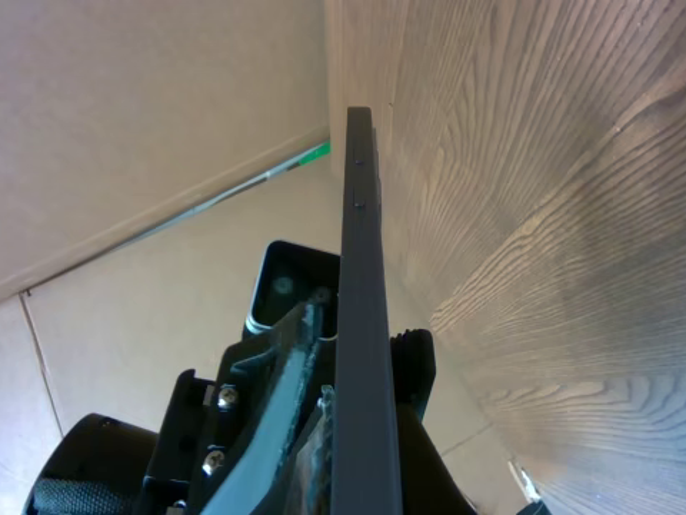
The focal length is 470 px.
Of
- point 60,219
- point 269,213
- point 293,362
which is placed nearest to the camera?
point 293,362

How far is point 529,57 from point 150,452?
32.6 cm

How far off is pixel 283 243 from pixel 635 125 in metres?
0.211

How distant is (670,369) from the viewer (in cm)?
32.6

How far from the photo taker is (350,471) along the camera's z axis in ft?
0.206

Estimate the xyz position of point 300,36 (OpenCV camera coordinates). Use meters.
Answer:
(-0.057, -0.308, 0.649)

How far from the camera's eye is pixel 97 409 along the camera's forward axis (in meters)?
0.883

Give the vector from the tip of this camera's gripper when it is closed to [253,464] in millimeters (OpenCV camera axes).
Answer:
(-30, 18, 26)

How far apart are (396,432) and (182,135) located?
0.738 m

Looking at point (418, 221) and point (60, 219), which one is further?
point (60, 219)

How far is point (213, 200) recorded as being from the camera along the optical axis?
3.193 ft

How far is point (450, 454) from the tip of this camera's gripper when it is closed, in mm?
826

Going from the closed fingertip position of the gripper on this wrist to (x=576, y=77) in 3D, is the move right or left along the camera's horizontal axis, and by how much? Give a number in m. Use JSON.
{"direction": "right", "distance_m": 0.138}

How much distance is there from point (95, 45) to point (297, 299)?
44.3 centimetres

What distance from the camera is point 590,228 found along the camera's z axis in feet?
1.088

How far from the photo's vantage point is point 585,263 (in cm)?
36.0

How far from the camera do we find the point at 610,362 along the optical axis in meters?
0.393

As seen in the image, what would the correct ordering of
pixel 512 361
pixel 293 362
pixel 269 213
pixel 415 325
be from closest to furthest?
pixel 293 362 → pixel 512 361 → pixel 415 325 → pixel 269 213

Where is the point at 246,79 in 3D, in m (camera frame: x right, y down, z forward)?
(-0.138, -0.257, 0.680)

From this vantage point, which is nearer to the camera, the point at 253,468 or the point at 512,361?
the point at 253,468

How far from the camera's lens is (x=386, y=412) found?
0.068 m

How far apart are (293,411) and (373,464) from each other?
2.46 inches

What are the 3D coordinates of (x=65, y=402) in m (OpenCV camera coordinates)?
(-0.505, 0.265, 0.885)

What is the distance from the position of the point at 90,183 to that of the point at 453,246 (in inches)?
21.46

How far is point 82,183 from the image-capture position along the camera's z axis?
0.712m

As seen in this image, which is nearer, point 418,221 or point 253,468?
point 253,468

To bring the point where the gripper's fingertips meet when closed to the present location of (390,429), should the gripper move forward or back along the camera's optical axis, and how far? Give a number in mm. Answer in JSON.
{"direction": "back", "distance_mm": 28}
